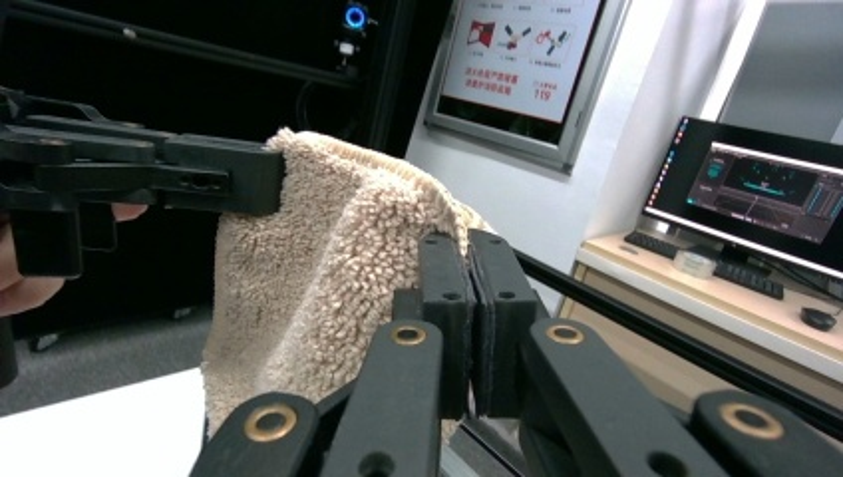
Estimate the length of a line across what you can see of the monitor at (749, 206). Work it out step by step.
Real span: about 37.3 cm
Edge pixels: (740, 252), (766, 132)
Span in pixels = sqrt((766 - 740)^2 + (252 - 132)^2) = 123 px
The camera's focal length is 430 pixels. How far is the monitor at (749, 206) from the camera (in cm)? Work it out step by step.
Distance = focal length * real span / span in pixels = 430 * 37.3 / 123 = 130.4 cm
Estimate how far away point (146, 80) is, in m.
1.117
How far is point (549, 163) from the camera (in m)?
1.321
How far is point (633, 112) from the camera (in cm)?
119.6
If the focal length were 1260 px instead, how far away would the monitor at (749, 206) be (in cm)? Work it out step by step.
Distance = focal length * real span / span in pixels = 1260 * 37.3 / 123 = 382.1 cm
